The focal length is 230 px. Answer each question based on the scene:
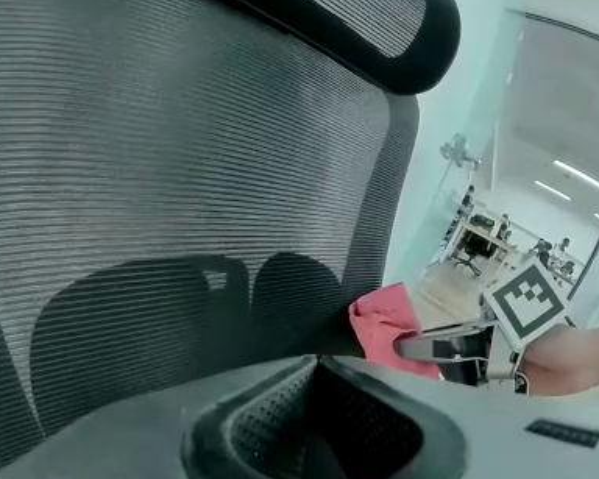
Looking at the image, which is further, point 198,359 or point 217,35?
point 198,359

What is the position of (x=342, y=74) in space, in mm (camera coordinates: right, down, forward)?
(43, -175, 215)

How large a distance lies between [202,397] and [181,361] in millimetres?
125

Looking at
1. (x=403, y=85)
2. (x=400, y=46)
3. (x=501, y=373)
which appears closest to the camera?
(x=501, y=373)

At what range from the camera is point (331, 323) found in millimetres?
276

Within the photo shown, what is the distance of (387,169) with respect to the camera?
299 mm

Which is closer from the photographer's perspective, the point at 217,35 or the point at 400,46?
the point at 217,35

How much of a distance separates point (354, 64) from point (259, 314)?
0.864 ft

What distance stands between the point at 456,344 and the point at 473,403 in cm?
19.4

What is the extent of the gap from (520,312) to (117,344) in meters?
0.329

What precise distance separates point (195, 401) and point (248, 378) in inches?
0.91

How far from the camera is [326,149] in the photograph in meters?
0.228

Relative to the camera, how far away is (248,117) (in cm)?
17.3

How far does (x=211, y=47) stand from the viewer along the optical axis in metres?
0.140

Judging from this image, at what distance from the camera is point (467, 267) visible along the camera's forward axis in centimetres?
354.4

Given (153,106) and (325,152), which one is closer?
(153,106)

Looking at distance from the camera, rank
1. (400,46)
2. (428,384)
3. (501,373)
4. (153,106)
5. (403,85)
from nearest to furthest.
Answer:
(428,384)
(153,106)
(501,373)
(400,46)
(403,85)

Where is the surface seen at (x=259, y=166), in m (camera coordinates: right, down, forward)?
(-0.033, -0.060, 0.188)

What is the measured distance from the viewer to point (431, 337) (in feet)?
0.738

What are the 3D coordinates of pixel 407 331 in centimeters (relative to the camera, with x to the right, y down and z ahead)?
(12.7, 10.9, 25.0)

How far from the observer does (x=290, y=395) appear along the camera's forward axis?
3.39 inches

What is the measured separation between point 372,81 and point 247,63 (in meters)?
0.142

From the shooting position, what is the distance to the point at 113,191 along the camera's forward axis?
5.00 inches
